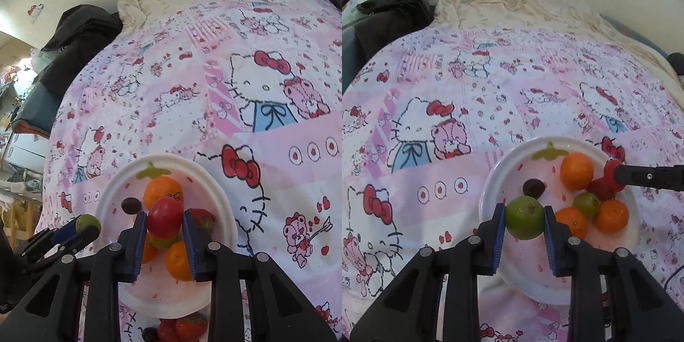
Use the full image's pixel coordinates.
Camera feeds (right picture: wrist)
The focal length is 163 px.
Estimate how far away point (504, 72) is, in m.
0.28
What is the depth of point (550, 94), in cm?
26.7
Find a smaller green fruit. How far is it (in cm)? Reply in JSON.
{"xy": [586, 204], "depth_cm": 16.5}
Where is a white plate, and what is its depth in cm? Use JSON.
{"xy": [493, 184], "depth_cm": 16.1}
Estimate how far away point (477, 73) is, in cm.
25.9
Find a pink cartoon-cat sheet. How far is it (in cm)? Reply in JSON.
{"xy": [438, 147], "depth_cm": 16.3}
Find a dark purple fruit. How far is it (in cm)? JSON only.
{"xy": [534, 188], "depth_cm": 17.3}
